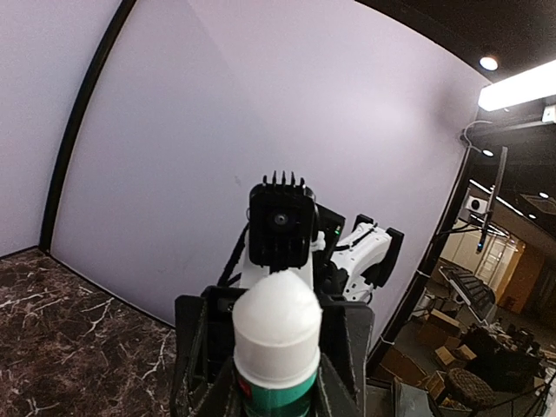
In reality, the white domed cap is 2.0 cm wide.
